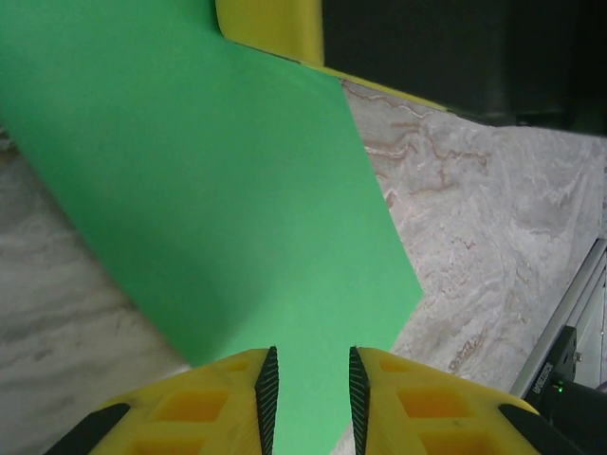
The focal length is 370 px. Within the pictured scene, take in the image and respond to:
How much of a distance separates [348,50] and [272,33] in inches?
0.73

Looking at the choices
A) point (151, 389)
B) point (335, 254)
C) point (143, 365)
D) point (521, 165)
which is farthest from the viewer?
point (521, 165)

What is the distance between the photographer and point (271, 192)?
0.112m

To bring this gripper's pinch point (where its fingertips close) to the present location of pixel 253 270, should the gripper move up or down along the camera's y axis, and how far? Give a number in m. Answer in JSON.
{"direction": "up", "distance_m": 0.022}

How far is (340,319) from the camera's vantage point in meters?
0.140

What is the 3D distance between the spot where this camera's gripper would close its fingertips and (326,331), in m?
0.043

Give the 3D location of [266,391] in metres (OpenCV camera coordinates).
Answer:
(-0.008, 0.033, 0.076)

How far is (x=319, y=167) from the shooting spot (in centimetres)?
12.5

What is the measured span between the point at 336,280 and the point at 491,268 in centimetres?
15.0

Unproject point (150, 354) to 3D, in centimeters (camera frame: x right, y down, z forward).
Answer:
(-3.9, 3.1, 9.2)

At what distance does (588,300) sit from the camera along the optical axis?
0.459 m

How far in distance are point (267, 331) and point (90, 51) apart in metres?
0.086

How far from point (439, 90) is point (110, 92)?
0.068m

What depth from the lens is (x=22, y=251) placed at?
0.236ft

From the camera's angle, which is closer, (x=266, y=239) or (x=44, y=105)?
(x=44, y=105)

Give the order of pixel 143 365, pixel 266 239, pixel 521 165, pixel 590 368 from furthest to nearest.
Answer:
pixel 590 368, pixel 521 165, pixel 266 239, pixel 143 365

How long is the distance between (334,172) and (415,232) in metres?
0.062

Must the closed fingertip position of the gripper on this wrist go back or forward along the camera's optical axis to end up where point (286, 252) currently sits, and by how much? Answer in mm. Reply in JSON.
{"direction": "forward", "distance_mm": 26}

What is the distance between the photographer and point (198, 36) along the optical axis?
0.092 m

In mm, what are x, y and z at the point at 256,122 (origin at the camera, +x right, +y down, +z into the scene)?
(-15, -30, 106)

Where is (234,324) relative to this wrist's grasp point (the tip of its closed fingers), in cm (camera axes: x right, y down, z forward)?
(-2.3, -0.7, 1.5)

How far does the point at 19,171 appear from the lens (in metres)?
0.071

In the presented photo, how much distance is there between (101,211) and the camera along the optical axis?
0.081 m

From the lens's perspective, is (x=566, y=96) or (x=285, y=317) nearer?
(x=566, y=96)

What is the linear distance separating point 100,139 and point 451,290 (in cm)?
18.3

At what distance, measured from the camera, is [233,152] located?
10.2 centimetres
